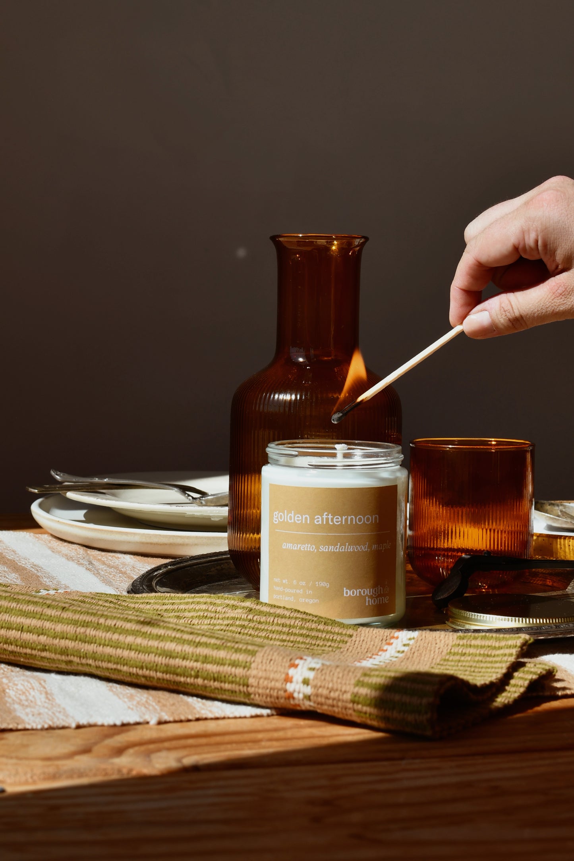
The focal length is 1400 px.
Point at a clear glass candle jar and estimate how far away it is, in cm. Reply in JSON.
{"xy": [334, 529], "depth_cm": 71.9}
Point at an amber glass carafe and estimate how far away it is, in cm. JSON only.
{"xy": [303, 375], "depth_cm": 81.5}
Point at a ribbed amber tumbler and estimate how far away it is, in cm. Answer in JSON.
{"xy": [469, 503], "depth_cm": 81.7}
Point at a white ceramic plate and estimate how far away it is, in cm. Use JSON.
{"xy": [120, 529], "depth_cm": 93.8}
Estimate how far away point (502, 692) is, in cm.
65.4
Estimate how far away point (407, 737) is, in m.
0.63
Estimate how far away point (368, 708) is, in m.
0.62
